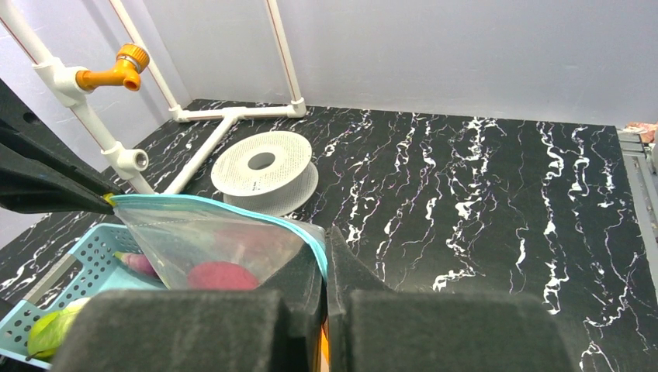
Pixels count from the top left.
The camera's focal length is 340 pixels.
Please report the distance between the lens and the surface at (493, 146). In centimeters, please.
Looking through the camera, the surface at (493, 146) is about 66.3 centimeters away.
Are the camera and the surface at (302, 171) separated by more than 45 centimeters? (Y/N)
Y
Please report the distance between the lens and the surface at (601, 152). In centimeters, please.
As far as I can tell, the surface at (601, 152) is 59.9 centimeters from the camera.
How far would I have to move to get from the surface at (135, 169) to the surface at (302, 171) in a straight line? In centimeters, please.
The 3D distance between the surface at (135, 169) and the surface at (302, 171) comes to 28.5 centimeters.
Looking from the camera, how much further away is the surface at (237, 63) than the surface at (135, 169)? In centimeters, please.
Depth-wise, the surface at (237, 63) exceeds the surface at (135, 169) by 36.3 centimeters.
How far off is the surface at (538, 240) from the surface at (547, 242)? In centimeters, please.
The actual distance between the surface at (547, 242) and the surface at (538, 240) is close to 1.2 centimeters.
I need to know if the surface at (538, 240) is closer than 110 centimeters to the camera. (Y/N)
Y
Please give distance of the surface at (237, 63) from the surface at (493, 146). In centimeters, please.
The surface at (493, 146) lies at a distance from the surface at (237, 63) of about 69.3 centimeters.
